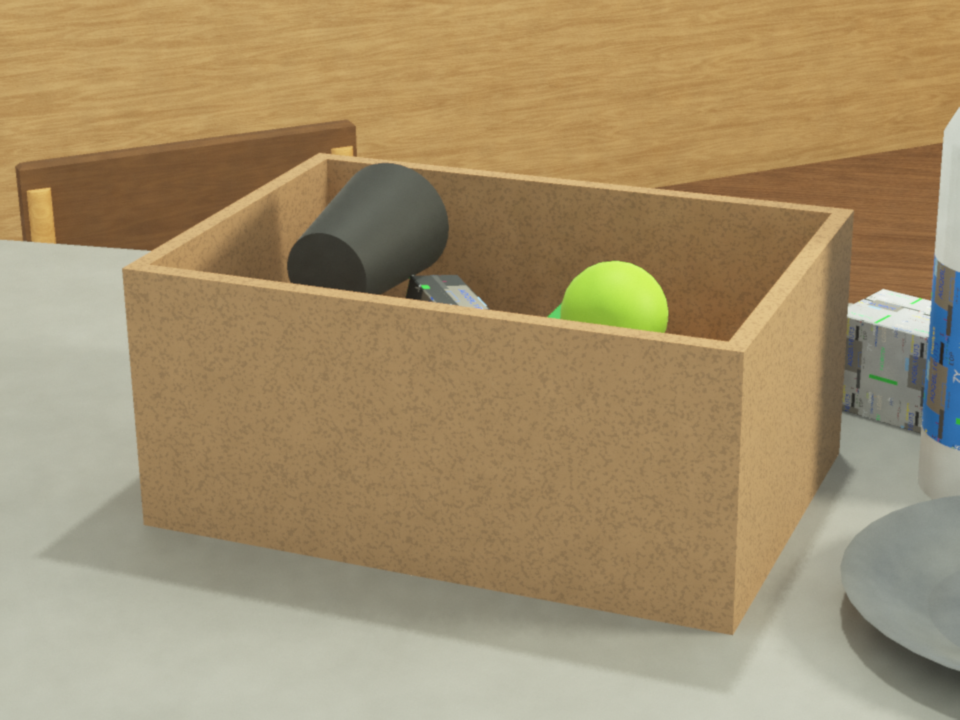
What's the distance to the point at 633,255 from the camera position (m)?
1.33

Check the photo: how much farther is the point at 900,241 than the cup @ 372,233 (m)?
3.43

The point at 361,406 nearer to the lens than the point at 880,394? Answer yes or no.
yes

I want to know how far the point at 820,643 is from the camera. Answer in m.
1.10

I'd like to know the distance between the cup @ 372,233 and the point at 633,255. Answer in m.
0.19

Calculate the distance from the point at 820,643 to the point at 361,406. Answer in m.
0.29

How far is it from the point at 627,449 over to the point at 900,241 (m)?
3.69

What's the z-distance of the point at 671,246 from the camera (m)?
1.32

